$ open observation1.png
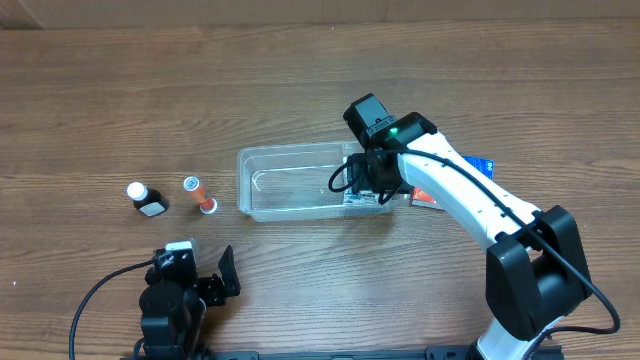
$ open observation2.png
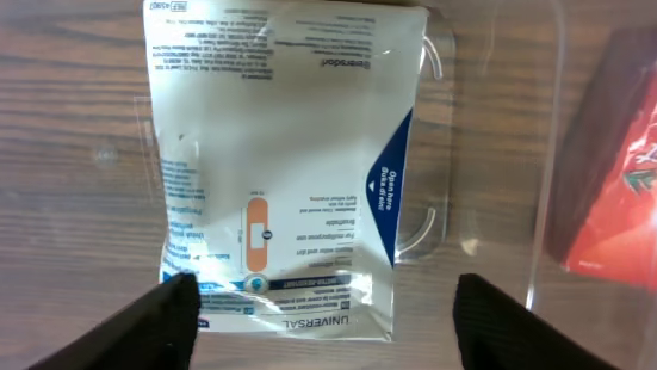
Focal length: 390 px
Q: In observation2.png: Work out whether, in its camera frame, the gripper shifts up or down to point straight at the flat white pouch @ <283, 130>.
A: up
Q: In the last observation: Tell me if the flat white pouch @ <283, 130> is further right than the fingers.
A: No
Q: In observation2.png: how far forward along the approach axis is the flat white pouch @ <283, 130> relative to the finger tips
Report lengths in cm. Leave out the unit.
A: 3.6
